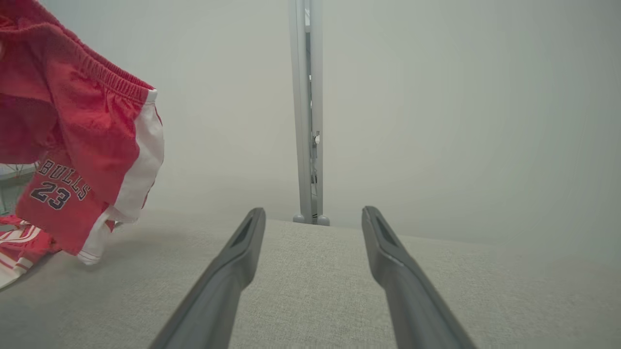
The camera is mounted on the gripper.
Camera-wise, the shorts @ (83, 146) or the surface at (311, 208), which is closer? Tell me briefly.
Looks like the shorts @ (83, 146).
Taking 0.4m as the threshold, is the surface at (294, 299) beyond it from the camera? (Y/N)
N.
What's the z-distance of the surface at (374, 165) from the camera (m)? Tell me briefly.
It's 0.650m away.
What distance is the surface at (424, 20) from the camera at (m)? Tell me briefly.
Close to 0.507m.
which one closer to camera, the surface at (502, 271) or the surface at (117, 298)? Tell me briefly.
Looks like the surface at (117, 298).
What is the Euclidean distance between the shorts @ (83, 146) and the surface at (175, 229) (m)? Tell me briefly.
Estimated: 0.234m.
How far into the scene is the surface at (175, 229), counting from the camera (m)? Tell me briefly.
Close to 0.441m.
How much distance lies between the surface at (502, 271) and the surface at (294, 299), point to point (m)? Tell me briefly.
Approximately 0.285m.
